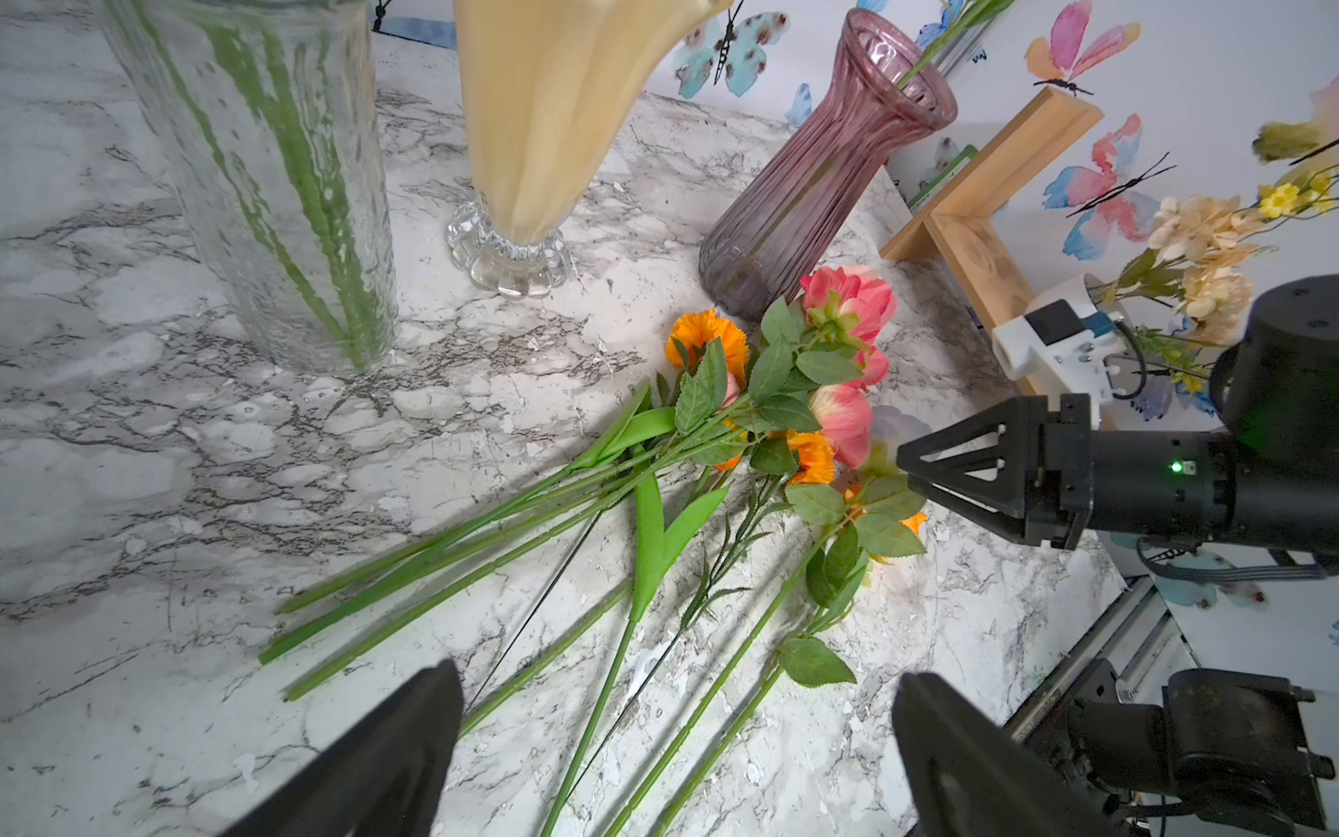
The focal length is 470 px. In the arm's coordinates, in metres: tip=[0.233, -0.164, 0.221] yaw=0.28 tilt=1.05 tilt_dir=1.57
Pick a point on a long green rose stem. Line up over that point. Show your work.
Long green rose stem: at (797, 573)
Spot straight below the gripper: (511, 704)
Error right in the image ≈ 0.202 m
Error up in the image ≈ 0.086 m
Image right, in the arm's axes = (cos(yaw), sin(yaw)) = (cos(0.28), sin(0.28)) = (0.961, 0.276)
Image up, in the arm's axes = (-sin(yaw), cos(yaw)) = (-0.276, 0.961)
Move = error right · image right + error up · image up = 0.202 · (0.961, 0.276) + 0.086 · (-0.276, 0.961) = (0.170, 0.138) m
Target = tip + move = (0.233, -0.164) + (0.170, 0.138) = (0.403, -0.026) m
Distance to move = √(0.170² + 0.138²) = 0.219 m
Already lined up (within 0.02 m)? 0.219 ≥ 0.02, so no
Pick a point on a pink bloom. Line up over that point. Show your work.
Pink bloom: at (839, 405)
Spot straight below the gripper: (511, 704)
Error right in the image ≈ 0.204 m
Error up in the image ≈ 0.191 m
Image right, in the arm's axes = (cos(yaw), sin(yaw)) = (cos(0.28), sin(0.28)) = (0.961, 0.276)
Image up, in the arm's axes = (-sin(yaw), cos(yaw)) = (-0.276, 0.961)
Move = error right · image right + error up · image up = 0.204 · (0.961, 0.276) + 0.191 · (-0.276, 0.961) = (0.143, 0.240) m
Target = tip + move = (0.233, -0.164) + (0.143, 0.240) = (0.376, 0.076) m
Distance to move = √(0.143² + 0.240²) = 0.279 m
Already lined up (within 0.02 m)? 0.279 ≥ 0.02, so no
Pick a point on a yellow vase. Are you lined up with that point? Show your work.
Yellow vase: at (560, 62)
Spot straight below the gripper: (511, 704)
Error right in the image ≈ -0.047 m (measured in the arm's xy plane; from this camera angle, the point appears right of the landing spot)
Error up in the image ≈ 0.236 m
Image right, in the arm's axes = (cos(yaw), sin(yaw)) = (cos(0.28), sin(0.28)) = (0.961, 0.276)
Image up, in the arm's axes = (-sin(yaw), cos(yaw)) = (-0.276, 0.961)
Move = error right · image right + error up · image up = -0.047 · (0.961, 0.276) + 0.236 · (-0.276, 0.961) = (-0.110, 0.214) m
Target = tip + move = (0.233, -0.164) + (-0.110, 0.214) = (0.123, 0.050) m
Distance to move = √((-0.110)² + 0.214²) = 0.241 m
Lined up (within 0.02 m)? 0.241 ≥ 0.02, so no
